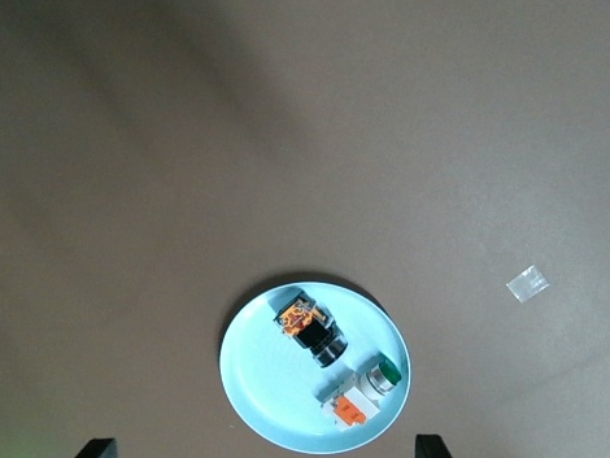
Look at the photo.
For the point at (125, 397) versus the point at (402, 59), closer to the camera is the point at (402, 59).
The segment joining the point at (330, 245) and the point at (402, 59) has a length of 0.17 metres.
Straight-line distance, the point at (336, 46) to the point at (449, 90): 0.10 metres.
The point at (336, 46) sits 0.42 metres from the camera.
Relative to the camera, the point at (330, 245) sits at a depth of 0.46 metres.
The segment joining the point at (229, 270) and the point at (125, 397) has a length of 0.19 metres.
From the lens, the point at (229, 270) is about 0.48 metres away.
